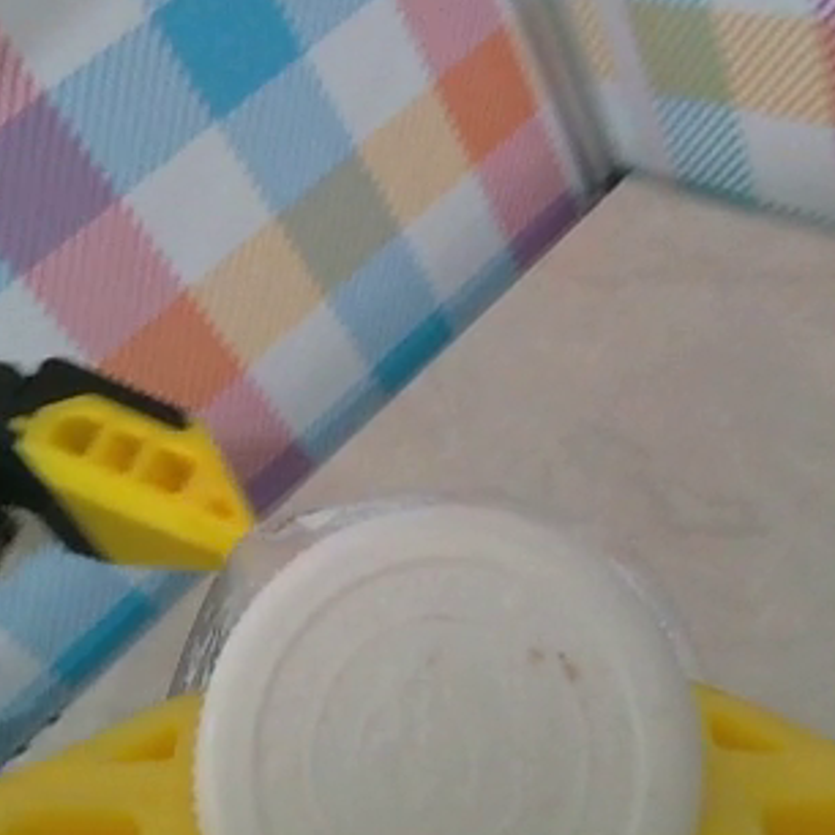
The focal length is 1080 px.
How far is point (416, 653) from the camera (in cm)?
6.7
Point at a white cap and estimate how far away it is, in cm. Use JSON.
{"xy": [448, 735], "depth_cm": 6.5}
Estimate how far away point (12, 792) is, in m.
0.070
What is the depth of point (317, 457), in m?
0.924
